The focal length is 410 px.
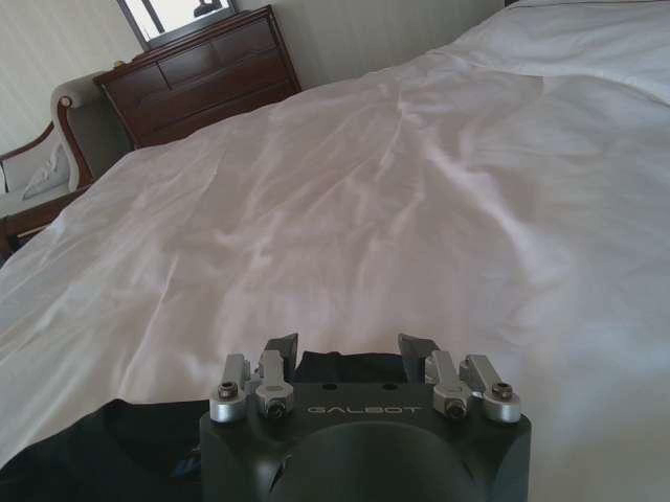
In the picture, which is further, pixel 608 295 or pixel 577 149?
pixel 577 149

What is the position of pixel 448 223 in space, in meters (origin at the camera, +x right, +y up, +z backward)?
(0.117, 0.031, -0.404)

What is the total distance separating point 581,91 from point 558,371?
1.408 feet

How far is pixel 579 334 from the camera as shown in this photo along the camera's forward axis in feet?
0.848

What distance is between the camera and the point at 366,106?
0.874 metres

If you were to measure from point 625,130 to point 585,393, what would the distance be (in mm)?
319

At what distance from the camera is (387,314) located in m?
0.322

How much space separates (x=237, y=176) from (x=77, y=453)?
1.704 feet

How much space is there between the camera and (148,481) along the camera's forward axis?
265 mm

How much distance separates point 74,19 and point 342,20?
170.3 cm

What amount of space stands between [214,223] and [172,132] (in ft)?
7.338

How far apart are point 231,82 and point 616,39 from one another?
7.339ft

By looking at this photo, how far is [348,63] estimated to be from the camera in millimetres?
2819

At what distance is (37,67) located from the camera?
2.673m

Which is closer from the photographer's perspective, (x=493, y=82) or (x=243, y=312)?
(x=243, y=312)

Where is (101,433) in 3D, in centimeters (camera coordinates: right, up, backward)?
(-16.7, -13.1, -29.6)

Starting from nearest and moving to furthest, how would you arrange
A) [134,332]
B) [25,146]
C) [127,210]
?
[134,332]
[127,210]
[25,146]

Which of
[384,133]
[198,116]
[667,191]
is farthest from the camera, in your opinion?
[198,116]

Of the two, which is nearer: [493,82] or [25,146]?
[493,82]

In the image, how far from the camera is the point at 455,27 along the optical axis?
9.009ft

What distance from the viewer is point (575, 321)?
266mm

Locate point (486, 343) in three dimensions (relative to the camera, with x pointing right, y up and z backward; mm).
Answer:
(107, -61, -277)

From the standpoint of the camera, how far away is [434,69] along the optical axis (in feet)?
3.146
